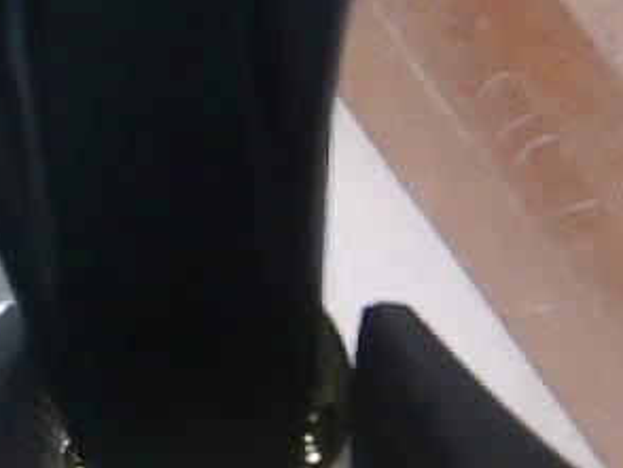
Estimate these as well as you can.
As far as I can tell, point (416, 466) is 0.094 meters from the camera.
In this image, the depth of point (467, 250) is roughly 0.313 meters.
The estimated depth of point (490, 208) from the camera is 0.290 meters.
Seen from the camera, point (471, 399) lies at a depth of 0.098 meters.
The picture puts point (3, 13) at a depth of 0.074 meters.
